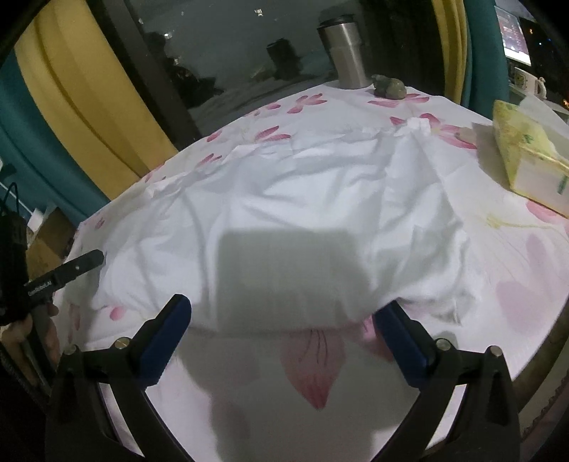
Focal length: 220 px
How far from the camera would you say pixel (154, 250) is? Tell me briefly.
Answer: 0.169m from the camera.
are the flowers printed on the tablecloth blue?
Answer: No, the flowers on the tablecloth are pink.
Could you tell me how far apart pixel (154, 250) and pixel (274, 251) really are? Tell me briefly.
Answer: Best guess: 0.114m.
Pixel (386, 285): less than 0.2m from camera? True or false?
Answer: True.
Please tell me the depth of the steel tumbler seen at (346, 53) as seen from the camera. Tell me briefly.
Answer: Depth: 0.297m.
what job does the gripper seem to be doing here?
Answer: Folding or spreading a white cloth
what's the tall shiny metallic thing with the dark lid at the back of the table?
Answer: It's a stainless steel tumbler.
